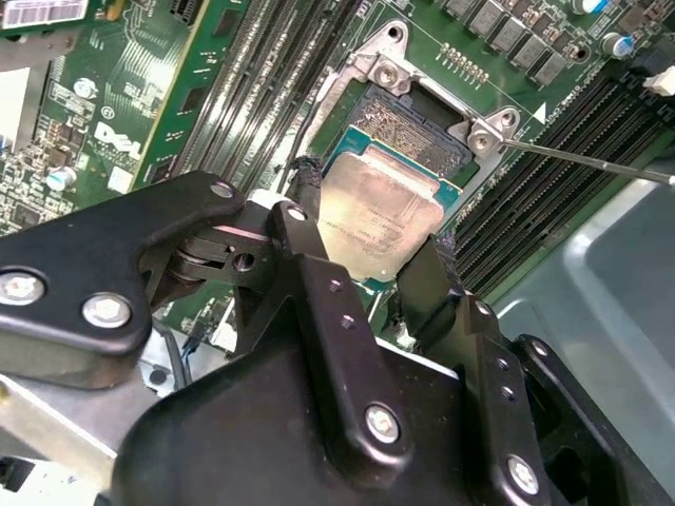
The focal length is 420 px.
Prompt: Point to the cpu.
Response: (387,206)

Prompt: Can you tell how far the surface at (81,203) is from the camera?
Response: 196 millimeters

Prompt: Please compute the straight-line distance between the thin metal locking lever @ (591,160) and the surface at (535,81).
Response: 49 millimeters

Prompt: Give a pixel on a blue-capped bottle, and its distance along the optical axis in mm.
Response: not in the image

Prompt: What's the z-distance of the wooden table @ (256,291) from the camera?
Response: no wooden table visible

